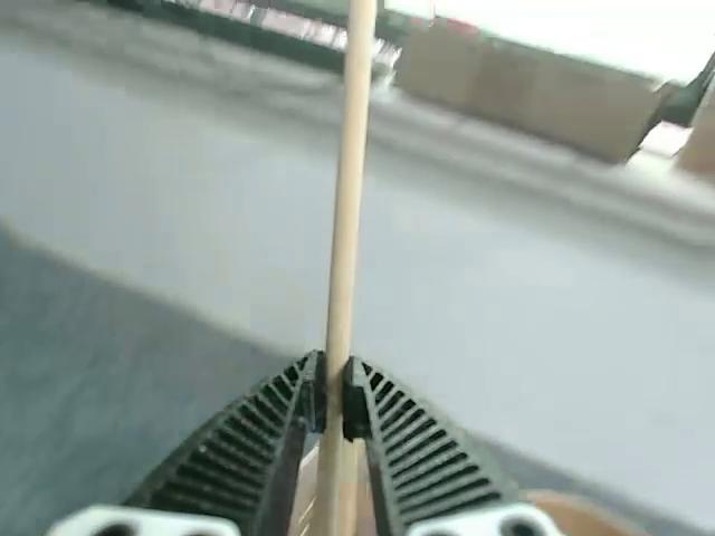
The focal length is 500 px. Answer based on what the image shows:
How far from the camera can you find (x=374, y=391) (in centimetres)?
11.4

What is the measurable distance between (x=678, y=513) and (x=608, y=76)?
1.248 ft

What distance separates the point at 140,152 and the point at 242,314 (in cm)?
19.6

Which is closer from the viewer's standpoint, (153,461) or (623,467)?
(153,461)

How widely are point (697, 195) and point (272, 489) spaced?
0.371m

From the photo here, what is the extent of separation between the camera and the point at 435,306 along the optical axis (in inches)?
18.23

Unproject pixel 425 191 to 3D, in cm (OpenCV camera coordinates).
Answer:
(4.6, -6.6, 43.1)

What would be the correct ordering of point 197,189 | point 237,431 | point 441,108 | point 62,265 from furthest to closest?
point 62,265
point 197,189
point 441,108
point 237,431

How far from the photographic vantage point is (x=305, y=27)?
0.786 metres

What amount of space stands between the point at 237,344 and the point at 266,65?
0.279 meters

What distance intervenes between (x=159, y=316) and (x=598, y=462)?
18.01 inches

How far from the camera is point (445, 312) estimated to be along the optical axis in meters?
0.461

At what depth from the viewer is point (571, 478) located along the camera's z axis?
1.532 feet

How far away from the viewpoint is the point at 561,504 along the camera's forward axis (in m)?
0.188

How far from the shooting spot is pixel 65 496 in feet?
1.104

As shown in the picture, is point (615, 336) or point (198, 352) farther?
point (198, 352)

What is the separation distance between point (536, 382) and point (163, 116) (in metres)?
0.433

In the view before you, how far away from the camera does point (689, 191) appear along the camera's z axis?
355 millimetres

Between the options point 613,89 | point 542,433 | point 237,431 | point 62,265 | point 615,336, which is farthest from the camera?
point 62,265

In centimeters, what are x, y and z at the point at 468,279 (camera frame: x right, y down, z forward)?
(8.6, 1.0, 44.3)

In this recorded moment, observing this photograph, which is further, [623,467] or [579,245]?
[623,467]

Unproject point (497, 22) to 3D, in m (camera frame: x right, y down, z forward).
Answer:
(0.178, -0.347, 0.714)

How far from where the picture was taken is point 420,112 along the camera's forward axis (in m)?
0.379
